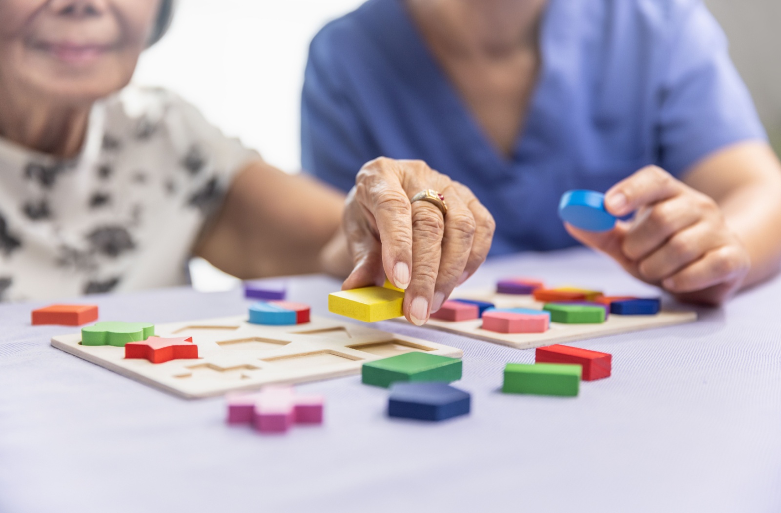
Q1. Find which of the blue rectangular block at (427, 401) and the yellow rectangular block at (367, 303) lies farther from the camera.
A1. The yellow rectangular block, it's more distant.

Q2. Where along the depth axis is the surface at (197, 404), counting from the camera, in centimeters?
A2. Around 54.9 cm.

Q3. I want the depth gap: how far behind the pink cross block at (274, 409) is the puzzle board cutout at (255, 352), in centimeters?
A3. About 11.4 cm.

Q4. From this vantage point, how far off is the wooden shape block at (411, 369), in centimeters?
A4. 57.4 cm or so.

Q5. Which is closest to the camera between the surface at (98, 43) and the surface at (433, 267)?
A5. That would be the surface at (433, 267).

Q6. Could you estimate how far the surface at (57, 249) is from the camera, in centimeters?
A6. 96.9 cm, roughly.

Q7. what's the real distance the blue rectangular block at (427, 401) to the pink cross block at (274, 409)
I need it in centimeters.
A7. About 7.0 cm apart.

